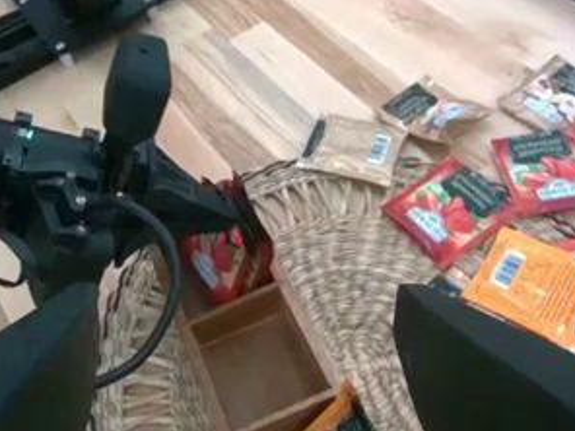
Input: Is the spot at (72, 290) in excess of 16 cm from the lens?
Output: No.
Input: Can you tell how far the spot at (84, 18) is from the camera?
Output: 64.1 cm.
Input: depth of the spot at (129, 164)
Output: 34.6 cm.
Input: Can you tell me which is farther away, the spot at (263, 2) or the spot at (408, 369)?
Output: The spot at (263, 2).
